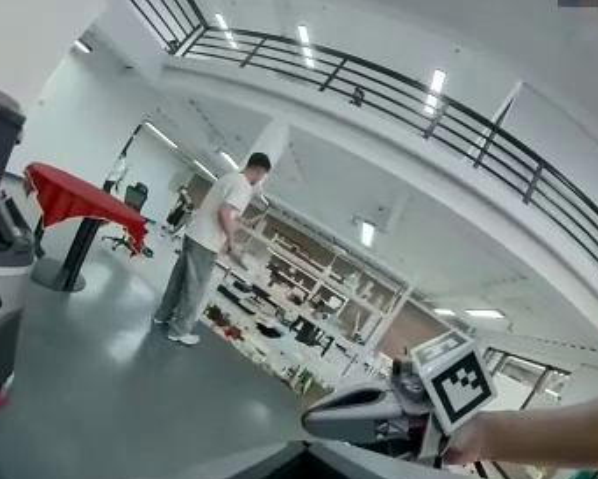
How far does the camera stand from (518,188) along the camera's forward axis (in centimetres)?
254.0

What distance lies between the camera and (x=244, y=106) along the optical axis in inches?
126.02

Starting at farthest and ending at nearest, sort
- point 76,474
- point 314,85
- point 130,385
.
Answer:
point 314,85
point 130,385
point 76,474

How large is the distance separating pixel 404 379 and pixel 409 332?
293.72 inches

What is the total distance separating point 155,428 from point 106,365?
524mm

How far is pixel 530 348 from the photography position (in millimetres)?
4077

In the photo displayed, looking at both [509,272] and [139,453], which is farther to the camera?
[509,272]

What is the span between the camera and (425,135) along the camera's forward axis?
9.216 ft

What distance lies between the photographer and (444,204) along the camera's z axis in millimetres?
2476

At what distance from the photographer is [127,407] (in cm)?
102.0

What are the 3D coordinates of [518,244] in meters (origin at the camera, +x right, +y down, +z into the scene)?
(2.151, -0.076, 2.231)

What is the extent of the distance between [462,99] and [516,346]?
17.116ft

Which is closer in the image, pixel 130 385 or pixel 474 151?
pixel 130 385

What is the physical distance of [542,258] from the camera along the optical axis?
2.147 metres

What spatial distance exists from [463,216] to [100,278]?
3.630m

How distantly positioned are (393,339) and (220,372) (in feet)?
19.728

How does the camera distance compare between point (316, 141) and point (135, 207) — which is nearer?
point (316, 141)

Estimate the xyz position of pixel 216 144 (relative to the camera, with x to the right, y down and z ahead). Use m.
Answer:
(-1.744, -2.089, 5.774)

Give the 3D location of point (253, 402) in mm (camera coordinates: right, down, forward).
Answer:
(-367, 1232, 1760)

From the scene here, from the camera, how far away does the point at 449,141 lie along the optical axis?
118.42 inches

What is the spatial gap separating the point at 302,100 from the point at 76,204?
2.394m

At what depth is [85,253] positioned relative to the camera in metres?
1.760

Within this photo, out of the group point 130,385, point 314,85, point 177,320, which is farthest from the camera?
point 314,85
